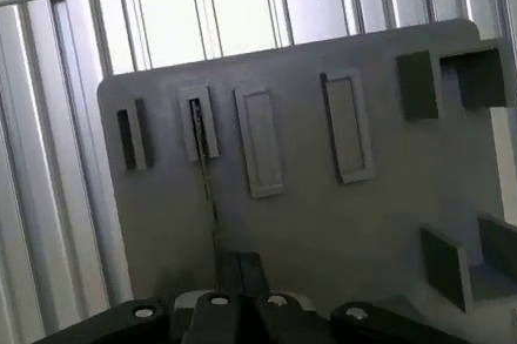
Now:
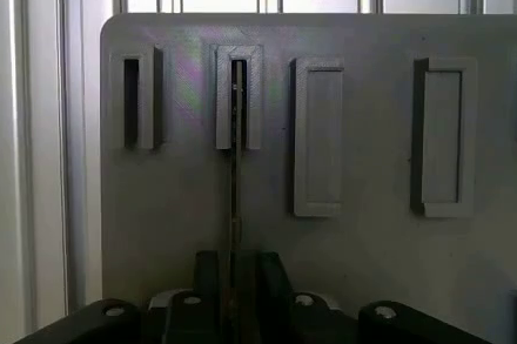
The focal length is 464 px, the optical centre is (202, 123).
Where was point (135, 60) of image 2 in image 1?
[124, 110]
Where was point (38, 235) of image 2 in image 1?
[76, 243]
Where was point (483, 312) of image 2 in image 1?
[400, 243]
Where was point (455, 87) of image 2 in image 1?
[348, 90]
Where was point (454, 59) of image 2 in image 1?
[343, 71]
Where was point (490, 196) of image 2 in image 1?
[389, 160]
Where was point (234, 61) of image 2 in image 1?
[190, 101]
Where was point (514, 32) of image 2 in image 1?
[383, 43]
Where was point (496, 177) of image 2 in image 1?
[391, 147]
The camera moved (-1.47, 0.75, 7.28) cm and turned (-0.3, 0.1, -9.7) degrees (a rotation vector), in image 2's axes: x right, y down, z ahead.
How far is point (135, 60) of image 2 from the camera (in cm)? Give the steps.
Match in image 1: (124, 110)
Lens distortion: small
Without the rotation = (124, 110) rotated by (0.3, -0.1, 9.7) degrees = (127, 95)
Shift in y = 95 - 60 = 35 px
Pixels from centre = 95 - 123 = -28 px
Depth = (focal length * move down - pixels from centre * move ahead) / shift = (464 * 0.75 - (-28) * 7.28) / 35 = (348 - (-203.84)) / 35 = 551.84 / 35 = 15.8 cm
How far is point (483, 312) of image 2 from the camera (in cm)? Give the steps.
Match in image 1: (400, 243)
Lens distortion: small
Without the rotation = (400, 243) rotated by (0.3, -0.1, 9.7) degrees = (376, 272)
Shift in x = 376 - 483 = -107 px
Pixels from centre = 376 - 202 = 174 px
Depth = (focal length * move right - pixels from centre * move ahead) / shift = (464 * (-1.47) - 174 * 7.28) / (-107) = (-682.08 - 1266.72) / (-107) = -1948.8 / (-107) = 18.2 cm
